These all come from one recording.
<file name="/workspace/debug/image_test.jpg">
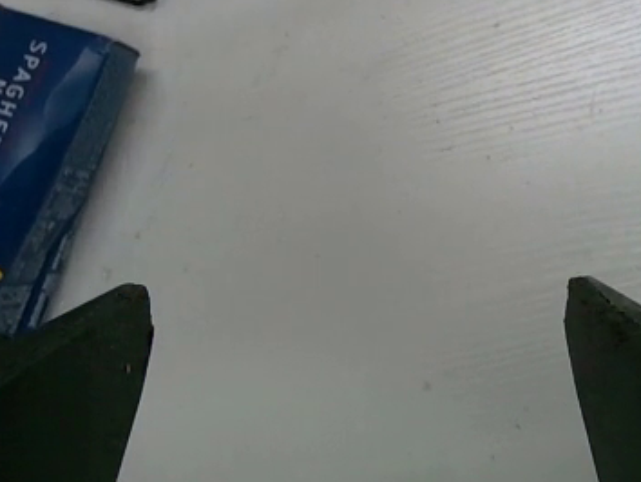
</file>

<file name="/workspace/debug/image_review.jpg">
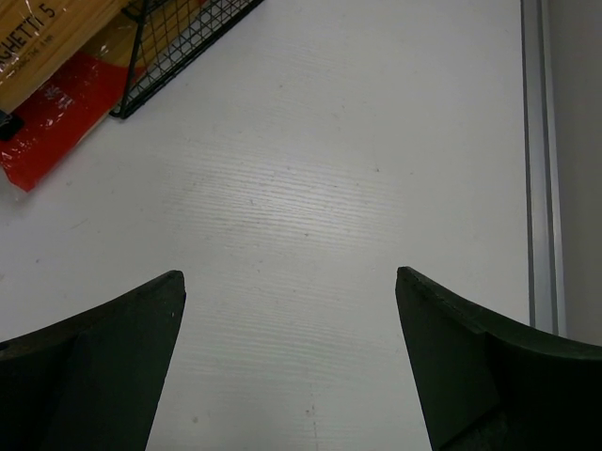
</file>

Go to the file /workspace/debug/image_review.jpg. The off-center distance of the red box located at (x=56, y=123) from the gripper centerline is 0.173m left.
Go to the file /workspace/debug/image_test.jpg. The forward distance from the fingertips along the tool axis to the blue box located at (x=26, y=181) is 0.155m.
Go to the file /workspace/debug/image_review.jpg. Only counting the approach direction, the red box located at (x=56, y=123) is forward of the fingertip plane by 0.151m.
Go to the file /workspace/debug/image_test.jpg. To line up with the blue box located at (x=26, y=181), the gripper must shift left.
